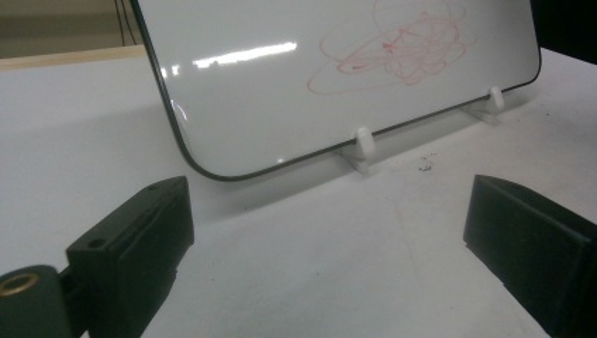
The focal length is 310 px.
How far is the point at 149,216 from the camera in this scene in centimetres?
7.0

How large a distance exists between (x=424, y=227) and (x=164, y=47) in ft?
0.646

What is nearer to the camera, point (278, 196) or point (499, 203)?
point (499, 203)

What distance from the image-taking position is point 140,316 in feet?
0.212

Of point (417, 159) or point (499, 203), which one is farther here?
point (417, 159)

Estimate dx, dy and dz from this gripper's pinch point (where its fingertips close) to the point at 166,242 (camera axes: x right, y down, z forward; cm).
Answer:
(-4.2, 1.1, -3.8)

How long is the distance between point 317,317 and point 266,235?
0.057 meters

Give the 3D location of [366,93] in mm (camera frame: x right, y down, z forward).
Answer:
(52, -58, 233)

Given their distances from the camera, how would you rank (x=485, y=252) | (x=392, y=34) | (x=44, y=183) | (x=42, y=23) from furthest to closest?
(x=42, y=23) → (x=392, y=34) → (x=44, y=183) → (x=485, y=252)

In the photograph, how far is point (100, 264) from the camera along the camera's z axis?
0.188 ft

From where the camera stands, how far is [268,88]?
199 mm

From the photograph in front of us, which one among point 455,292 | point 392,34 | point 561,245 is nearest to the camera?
point 561,245

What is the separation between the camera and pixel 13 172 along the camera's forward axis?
0.713ft

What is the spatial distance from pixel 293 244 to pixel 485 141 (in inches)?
8.58

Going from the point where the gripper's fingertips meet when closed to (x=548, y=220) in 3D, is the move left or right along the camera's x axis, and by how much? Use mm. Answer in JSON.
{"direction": "right", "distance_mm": 46}

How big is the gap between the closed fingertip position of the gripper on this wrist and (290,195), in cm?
10.7

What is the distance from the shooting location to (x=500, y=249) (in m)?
0.081

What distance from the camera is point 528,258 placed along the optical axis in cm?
7.3

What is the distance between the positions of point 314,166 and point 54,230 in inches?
6.94

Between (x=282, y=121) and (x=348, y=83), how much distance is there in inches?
2.44

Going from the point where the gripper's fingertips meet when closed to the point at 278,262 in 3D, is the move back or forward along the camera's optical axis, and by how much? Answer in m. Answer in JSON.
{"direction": "forward", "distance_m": 0.065}

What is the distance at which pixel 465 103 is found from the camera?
0.930 ft

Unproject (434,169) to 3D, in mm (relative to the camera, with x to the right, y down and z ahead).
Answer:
(112, 0, 251)

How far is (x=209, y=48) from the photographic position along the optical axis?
0.183 m

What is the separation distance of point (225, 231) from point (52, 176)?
0.137m

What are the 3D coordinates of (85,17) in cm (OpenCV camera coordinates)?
(-82.1, -58.3, 116.4)

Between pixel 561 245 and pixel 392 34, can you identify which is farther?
pixel 392 34
